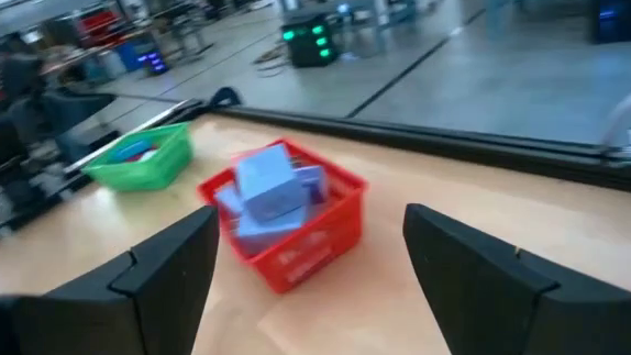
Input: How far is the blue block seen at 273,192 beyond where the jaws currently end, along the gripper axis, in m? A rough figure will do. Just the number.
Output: 0.15
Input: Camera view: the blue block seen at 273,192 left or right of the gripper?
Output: left
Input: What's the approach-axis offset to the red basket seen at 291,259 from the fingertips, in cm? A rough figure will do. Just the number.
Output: 13
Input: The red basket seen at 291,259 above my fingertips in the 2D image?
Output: no
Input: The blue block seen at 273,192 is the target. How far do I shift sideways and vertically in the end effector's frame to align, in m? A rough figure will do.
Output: 0.02 to the left / 0.06 down
